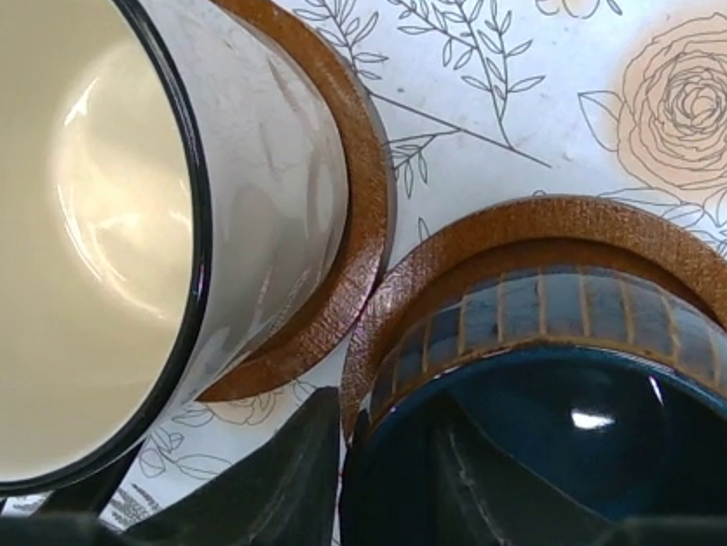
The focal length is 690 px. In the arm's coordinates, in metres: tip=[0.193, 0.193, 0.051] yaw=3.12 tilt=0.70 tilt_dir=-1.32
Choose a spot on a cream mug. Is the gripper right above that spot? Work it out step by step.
Cream mug: pixel (91, 191)
Where the gripper would land: (381, 404)
Error right in the picture ≈ -0.081 m
Error up in the picture ≈ 0.045 m
Picture right, in the arm's axes = (cos(yaw), sin(yaw)) = (cos(3.12), sin(3.12)) = (-1.000, 0.022)
Picture up, in the arm's axes = (-sin(yaw), cos(yaw)) = (-0.022, -1.000)
Move = error right · picture right + error up · picture up = -0.081 · (-1.000, 0.022) + 0.045 · (-0.022, -1.000) = (0.080, -0.047) m
Goal = tip + move = (0.193, 0.193) + (0.080, -0.047) = (0.273, 0.146) m
Distance to move = √(0.080² + (-0.047)²) = 0.093 m
Lined up (within 0.02 m)? 0.093 ≥ 0.02, so no
